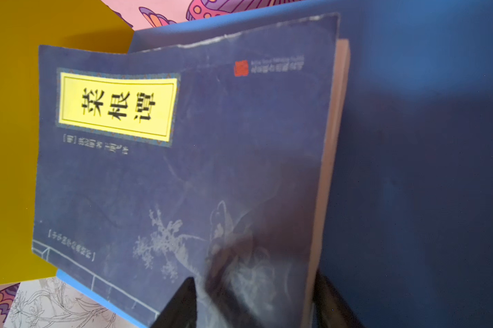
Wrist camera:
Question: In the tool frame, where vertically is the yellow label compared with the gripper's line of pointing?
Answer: 5.4 cm up

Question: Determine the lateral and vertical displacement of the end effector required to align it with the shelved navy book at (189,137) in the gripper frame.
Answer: 2.8 cm left, then 4.7 cm up

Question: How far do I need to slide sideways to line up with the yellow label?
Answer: 6.7 cm left

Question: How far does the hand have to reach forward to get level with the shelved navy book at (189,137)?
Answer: ~4.0 cm

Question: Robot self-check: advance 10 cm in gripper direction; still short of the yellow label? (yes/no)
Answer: no

